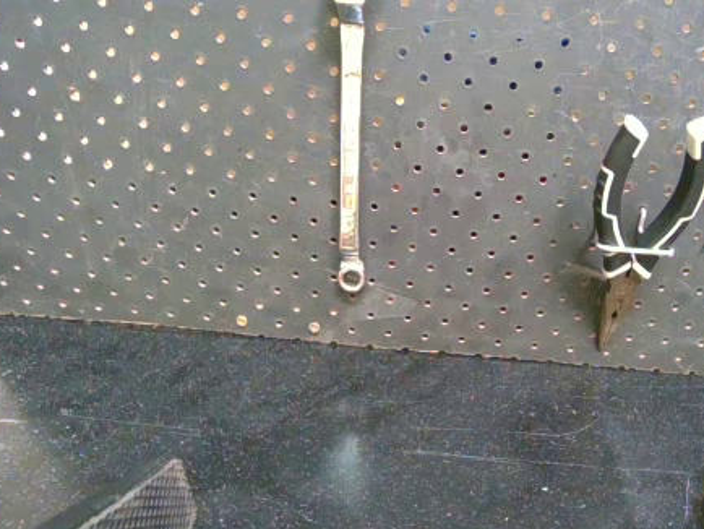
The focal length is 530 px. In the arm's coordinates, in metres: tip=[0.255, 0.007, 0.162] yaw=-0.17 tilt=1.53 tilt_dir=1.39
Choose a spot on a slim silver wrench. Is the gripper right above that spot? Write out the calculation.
Slim silver wrench: pixel (349, 137)
Going straight down, the gripper lands: below the image
Gap right in the image ≈ -0.063 m
Gap up in the image ≈ 0.244 m
Image right, in the arm's axes = (cos(yaw), sin(yaw)) = (cos(-0.17), sin(-0.17)) = (0.986, -0.169)
Image up, in the arm's axes = (-sin(yaw), cos(yaw)) = (0.169, 0.986)
Move = gap right × image right + gap up × image up = -0.063 × (0.986, -0.169) + 0.244 × (0.169, 0.986) = (-0.021, 0.251) m
New position = tip + move = (0.255, 0.007) + (-0.021, 0.251) = (0.234, 0.258) m
Length of the move = √((-0.021)² + 0.251²) = 0.252 m
Lined up (within 0.02 m)? 0.252 ≥ 0.02, so no
